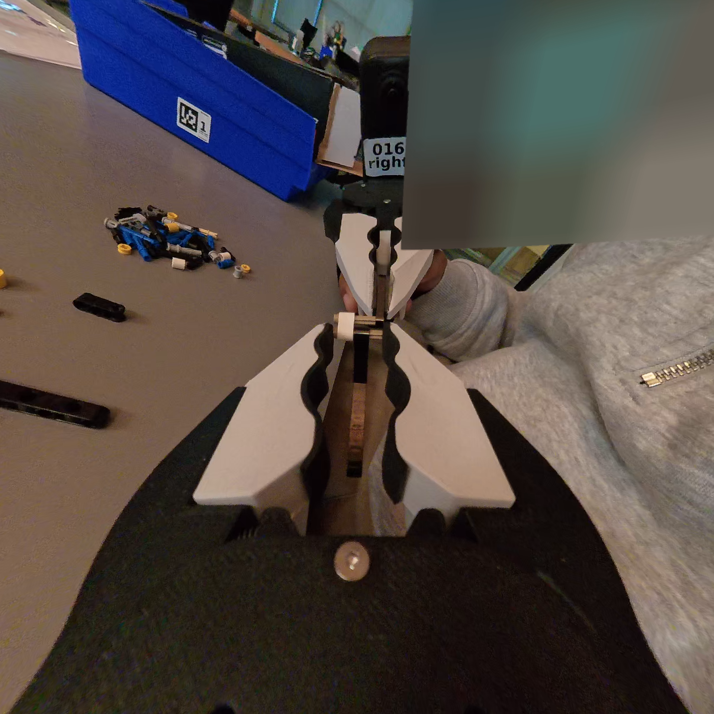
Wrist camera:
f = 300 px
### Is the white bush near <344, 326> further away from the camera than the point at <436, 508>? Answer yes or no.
Yes

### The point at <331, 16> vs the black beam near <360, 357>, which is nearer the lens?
The black beam near <360, 357>

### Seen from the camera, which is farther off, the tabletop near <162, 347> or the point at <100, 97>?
The point at <100, 97>

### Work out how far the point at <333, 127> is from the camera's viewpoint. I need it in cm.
39.4 cm

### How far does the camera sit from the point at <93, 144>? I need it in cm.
28.1 cm

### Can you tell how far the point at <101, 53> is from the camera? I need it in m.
0.335 m

